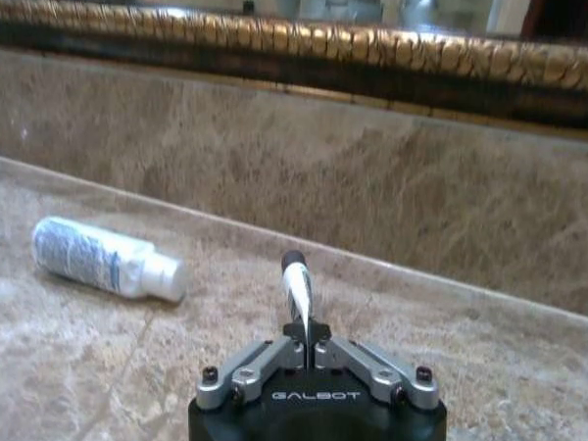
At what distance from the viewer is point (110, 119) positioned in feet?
1.361

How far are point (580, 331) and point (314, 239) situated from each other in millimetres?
259

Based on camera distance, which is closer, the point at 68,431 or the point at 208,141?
the point at 68,431

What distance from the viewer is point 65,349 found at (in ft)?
0.736

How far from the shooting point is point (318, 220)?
0.365m

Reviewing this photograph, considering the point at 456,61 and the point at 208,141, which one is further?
the point at 208,141

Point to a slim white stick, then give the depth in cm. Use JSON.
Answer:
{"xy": [297, 292], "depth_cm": 23.1}

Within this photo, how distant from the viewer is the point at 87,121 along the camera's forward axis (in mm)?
426

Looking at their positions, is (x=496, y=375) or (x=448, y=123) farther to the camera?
(x=448, y=123)

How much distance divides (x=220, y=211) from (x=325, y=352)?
0.841ft

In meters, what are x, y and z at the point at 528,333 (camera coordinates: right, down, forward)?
(0.210, 0.076, 0.285)

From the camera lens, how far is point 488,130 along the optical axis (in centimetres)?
29.5

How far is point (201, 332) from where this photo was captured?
0.826 feet

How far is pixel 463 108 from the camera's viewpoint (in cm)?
29.6

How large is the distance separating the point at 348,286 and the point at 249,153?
0.523 ft

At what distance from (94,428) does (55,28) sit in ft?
1.268

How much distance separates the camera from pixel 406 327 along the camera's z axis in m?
0.277

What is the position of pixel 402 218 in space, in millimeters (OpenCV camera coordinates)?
(114, -2, 337)
